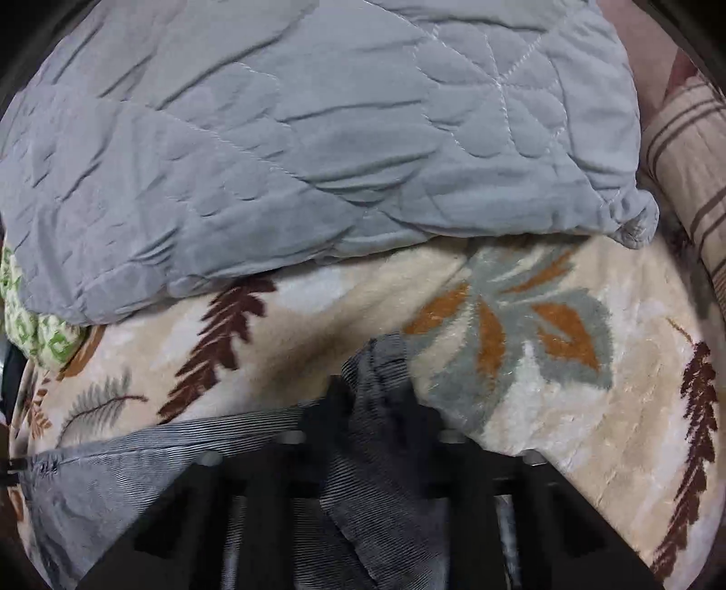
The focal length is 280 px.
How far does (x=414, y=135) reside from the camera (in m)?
0.10

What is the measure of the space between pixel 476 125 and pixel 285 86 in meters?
0.08

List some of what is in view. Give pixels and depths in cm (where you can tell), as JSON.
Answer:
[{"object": "striped beige cushion", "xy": [685, 150]}, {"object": "grey quilt", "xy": [318, 136], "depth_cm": 10.3}, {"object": "jeans", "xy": [377, 454]}, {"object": "green pillow", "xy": [46, 336]}, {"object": "blanket", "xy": [567, 431]}]

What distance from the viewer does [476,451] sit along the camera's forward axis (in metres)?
0.07

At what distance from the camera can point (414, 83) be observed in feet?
0.28

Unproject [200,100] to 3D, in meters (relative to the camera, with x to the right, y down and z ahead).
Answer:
(-0.076, -0.096, 0.083)

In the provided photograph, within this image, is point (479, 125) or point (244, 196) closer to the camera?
point (479, 125)

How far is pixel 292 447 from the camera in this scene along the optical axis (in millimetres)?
72

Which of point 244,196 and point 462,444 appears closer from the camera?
point 462,444

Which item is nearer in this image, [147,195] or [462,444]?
[462,444]

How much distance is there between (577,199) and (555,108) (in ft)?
0.17

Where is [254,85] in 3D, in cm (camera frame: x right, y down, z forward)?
(-4.8, -9.6, 8.3)

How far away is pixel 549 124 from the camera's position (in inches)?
3.43

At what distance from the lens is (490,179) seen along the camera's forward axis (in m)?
0.12

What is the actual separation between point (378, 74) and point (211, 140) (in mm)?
79

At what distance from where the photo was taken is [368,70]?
0.268ft

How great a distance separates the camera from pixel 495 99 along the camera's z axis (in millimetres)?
85

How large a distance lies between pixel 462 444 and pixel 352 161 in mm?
121
